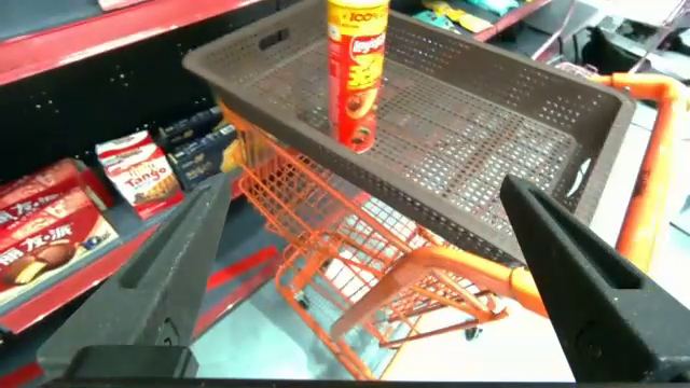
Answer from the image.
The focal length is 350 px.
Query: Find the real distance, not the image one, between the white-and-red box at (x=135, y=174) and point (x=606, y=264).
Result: 0.708 meters.
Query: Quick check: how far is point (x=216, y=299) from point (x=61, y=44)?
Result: 0.817 meters.
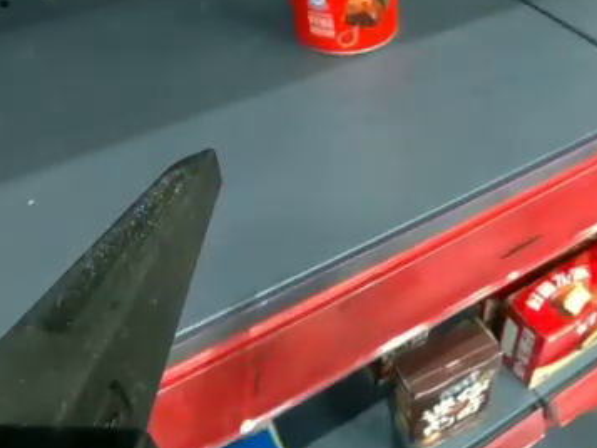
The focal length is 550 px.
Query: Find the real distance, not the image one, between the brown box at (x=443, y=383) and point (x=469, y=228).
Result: 0.269 meters.
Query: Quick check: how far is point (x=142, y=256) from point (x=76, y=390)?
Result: 0.027 meters.
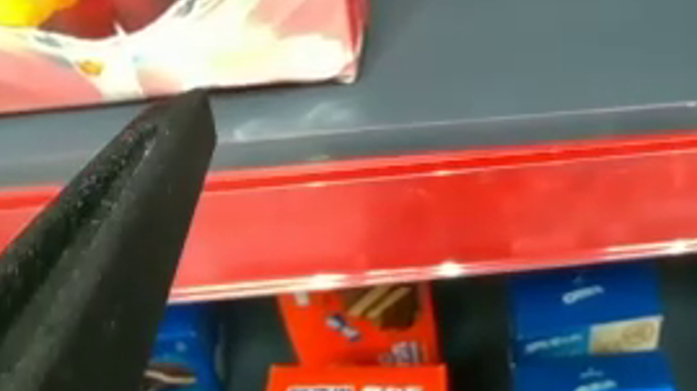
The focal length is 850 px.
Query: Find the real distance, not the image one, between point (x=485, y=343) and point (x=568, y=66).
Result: 0.421 meters.
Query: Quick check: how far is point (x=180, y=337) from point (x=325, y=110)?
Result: 0.385 meters.
